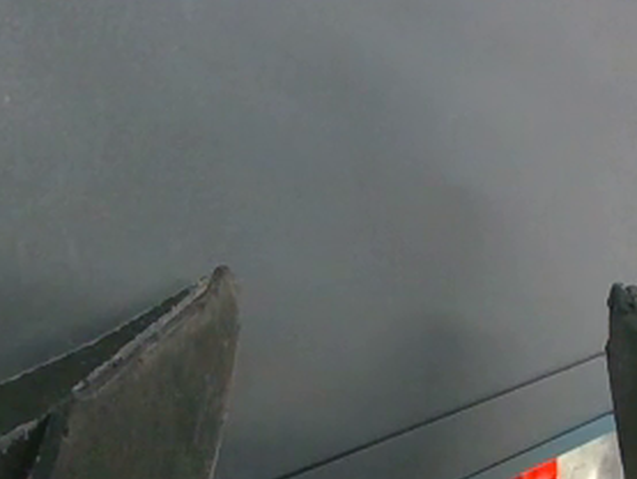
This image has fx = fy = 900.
Prompt: Which object lies further away from the lens, the spot at (336, 362) or the spot at (553, 466)?
Response: the spot at (553, 466)

Prompt: Find the depth of the spot at (192, 436).
Response: 131mm

Prompt: Depth reading at the spot at (240, 210)?
Response: 173mm

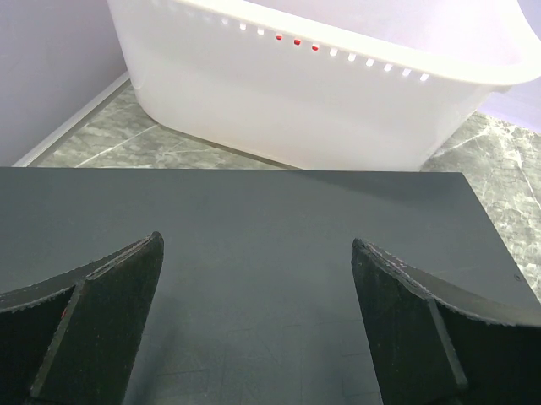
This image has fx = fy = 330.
Prompt: Which object lies further away from the lens, the spot at (375, 223) or the spot at (86, 136)?
Response: the spot at (86, 136)

Prompt: Find the depth of the spot at (126, 166).
Response: 292mm

Prompt: Depth reading at the spot at (161, 315)?
Response: 181mm

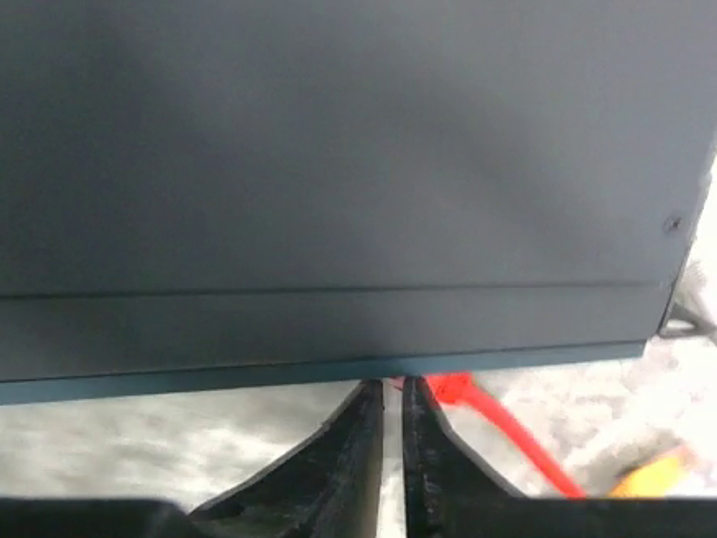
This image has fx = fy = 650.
Prompt: Which object lies further away from the lens, the spot at (411, 362) or the spot at (154, 143)?
Response: the spot at (411, 362)

Prompt: Find the depth of the spot at (169, 445).
Response: 176mm

Prompt: Depth reading at the spot at (396, 134)?
Response: 113mm

